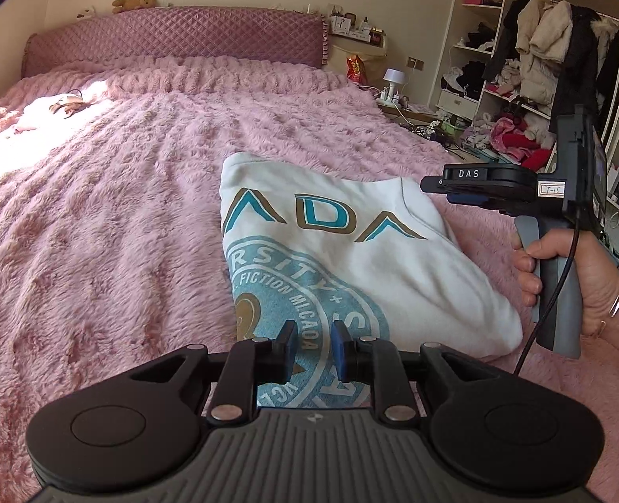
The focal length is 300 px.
Operator: Can you estimate how far the folded white sweatshirt located at <352, 250> is from the fluffy pink bedspread located at <122, 214>?
Robot: Somewhere around 0.272 metres.
Operator: Need depth of the spot at <288, 176> from the camera.
Robot: Approximately 0.379 metres.
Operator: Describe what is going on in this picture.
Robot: A white garment with blue and brown printing lies on a fluffy pink bedspread, with a black gripper in front of it. On the right, a hand holds a grey and black device with a cable. Behind them are a quilted headboard, a cluttered bedside area with a small lamp, and shelves and a rail full of clothes.
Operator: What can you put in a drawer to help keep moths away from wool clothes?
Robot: Cedar blocks or lavender sachets
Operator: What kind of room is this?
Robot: A bedroom
Operator: Check if the spot at <325, 31> is closer to camera than the folded white sweatshirt located at <352, 250>. Answer yes or no.
Robot: no
Operator: Estimate depth: the fluffy pink bedspread located at <122, 214>.
Robot: 0.308 metres or so.
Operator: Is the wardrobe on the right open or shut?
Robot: Open
